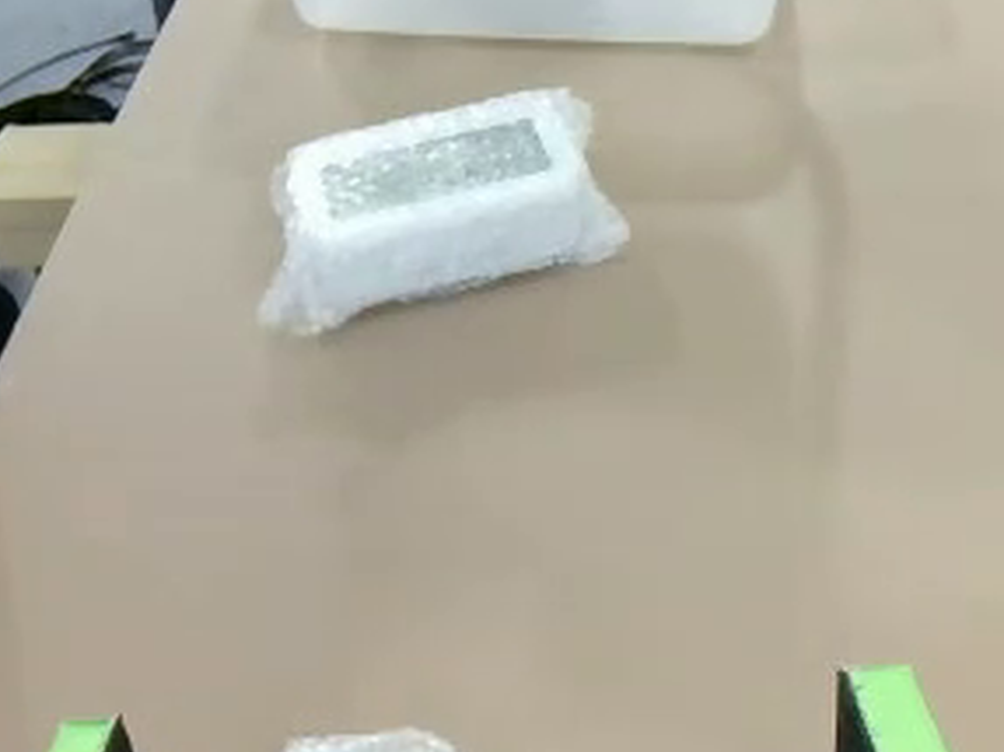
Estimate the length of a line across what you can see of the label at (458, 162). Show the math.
True size ≈ 10.8 cm
Opposite edges: (323, 195), (540, 143)
Size in the image = √((540 - 323)² + (195 - 143)²) = 223 px
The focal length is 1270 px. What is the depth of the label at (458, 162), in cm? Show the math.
Distance from the camera = focal length × true size / size in the image = 1270 × 10.8 / 223 = 61.5 cm
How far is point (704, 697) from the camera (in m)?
0.483
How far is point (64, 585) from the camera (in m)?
0.539
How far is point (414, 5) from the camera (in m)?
0.736
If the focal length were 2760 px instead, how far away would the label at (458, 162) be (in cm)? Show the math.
Distance from the camera = focal length × true size / size in the image = 2760 × 10.8 / 223 = 133.7 cm
